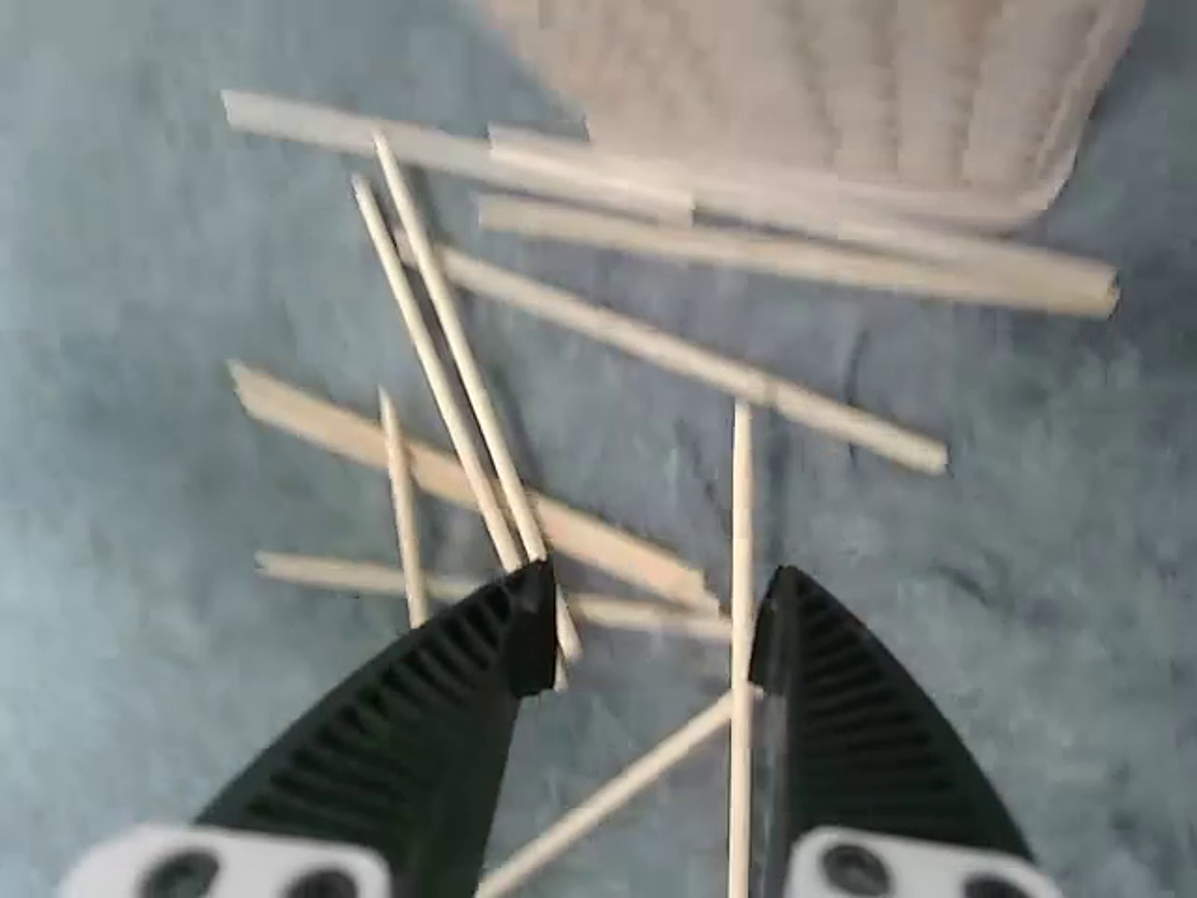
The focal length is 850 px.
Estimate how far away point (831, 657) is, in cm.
10.7
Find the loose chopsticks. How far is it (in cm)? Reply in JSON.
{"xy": [674, 356], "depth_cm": 26.1}
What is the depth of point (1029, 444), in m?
0.226
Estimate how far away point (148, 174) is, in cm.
34.1
